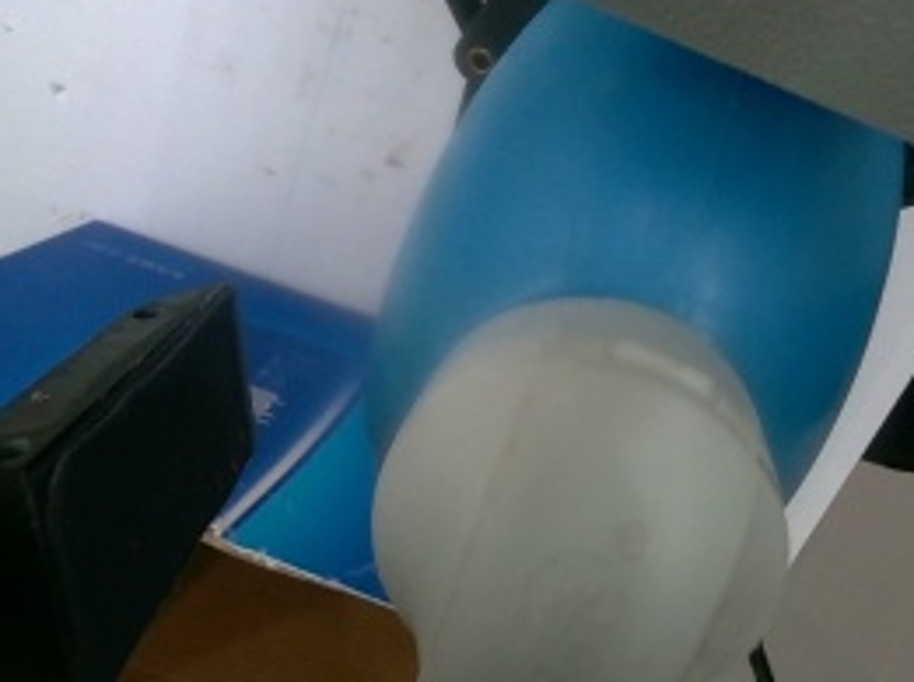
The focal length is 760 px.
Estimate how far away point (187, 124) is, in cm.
33.9
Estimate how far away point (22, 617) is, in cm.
7.1
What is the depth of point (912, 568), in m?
1.185
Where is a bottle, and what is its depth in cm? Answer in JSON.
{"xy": [642, 271], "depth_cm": 6.5}
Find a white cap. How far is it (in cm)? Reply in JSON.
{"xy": [583, 526], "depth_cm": 4.9}
